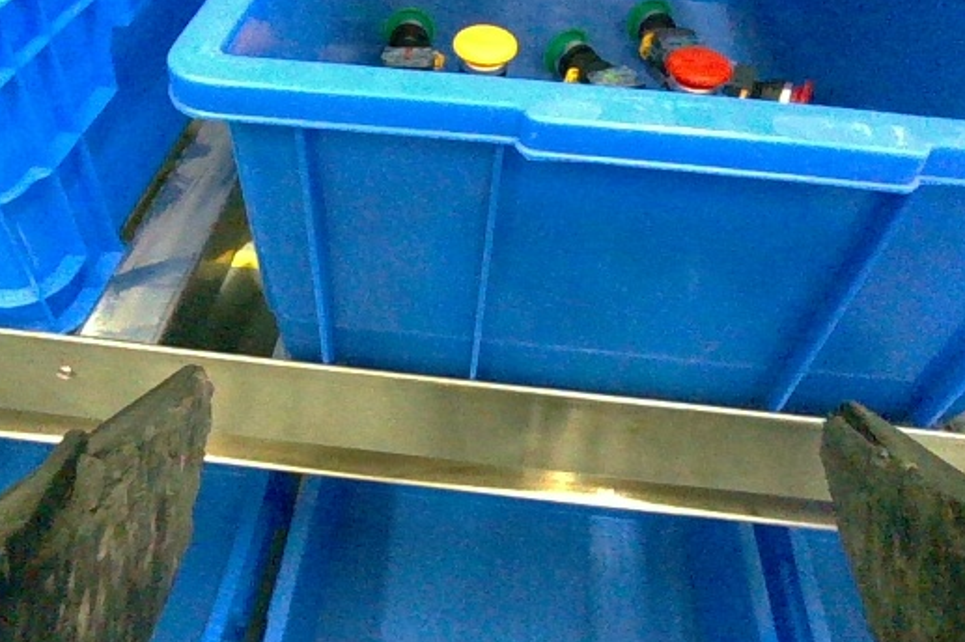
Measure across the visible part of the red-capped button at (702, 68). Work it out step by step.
Real size ≈ 4.8 cm
Endpoints: (665, 68), (732, 68)
Apparent size = 732 - 665 = 67 px
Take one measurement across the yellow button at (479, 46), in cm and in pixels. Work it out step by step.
Real size ≈ 4.5 cm
Endpoints: (454, 46), (517, 46)
Apparent size = 517 - 454 = 63 px
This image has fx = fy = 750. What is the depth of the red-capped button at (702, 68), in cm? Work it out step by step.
Depth = focal length × real size / apparent size = 750 × 4.8 / 67 = 53.7 cm
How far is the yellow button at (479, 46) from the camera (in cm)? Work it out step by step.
Depth = focal length × real size / apparent size = 750 × 4.5 / 63 = 53.6 cm
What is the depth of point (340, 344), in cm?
33.0
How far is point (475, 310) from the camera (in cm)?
30.4
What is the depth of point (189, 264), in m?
0.39
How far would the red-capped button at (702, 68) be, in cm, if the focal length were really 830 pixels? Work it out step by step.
Depth = focal length × real size / apparent size = 830 × 4.8 / 67 = 59.5 cm
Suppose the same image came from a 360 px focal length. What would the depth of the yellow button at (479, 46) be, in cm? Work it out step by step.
Depth = focal length × real size / apparent size = 360 × 4.5 / 63 = 25.7 cm
